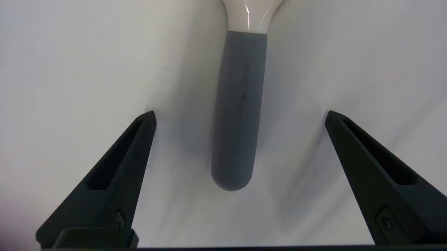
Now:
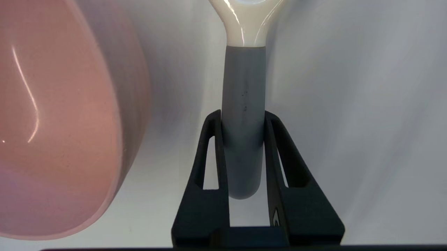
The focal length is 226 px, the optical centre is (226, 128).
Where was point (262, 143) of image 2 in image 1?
on the gripper
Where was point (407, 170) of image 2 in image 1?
out of view
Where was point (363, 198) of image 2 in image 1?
out of view
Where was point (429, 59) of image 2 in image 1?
out of view
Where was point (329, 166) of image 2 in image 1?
out of view
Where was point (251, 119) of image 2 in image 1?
moved
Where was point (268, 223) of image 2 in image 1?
out of view
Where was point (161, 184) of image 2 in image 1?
out of view
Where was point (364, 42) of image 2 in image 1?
out of view
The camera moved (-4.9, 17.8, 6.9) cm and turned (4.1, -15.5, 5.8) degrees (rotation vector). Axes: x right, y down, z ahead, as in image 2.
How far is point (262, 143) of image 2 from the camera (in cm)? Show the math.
Same point in image 1: it moves with the camera, so can't triangulate
Estimated depth ≈ 11.8 cm
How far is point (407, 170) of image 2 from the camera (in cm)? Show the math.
Same point in image 1: out of view, so can't triangulate
Estimated depth ≈ 14.2 cm
